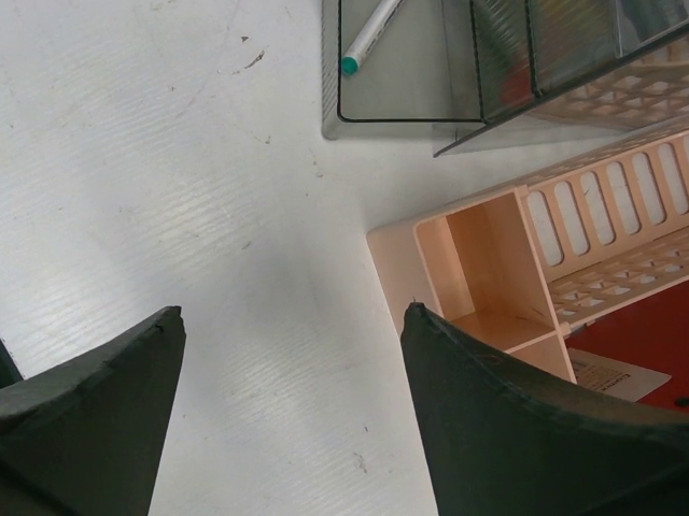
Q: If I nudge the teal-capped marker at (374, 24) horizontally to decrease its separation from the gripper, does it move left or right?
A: Left.
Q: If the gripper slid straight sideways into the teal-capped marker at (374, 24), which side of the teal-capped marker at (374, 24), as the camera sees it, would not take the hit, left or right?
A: Right.
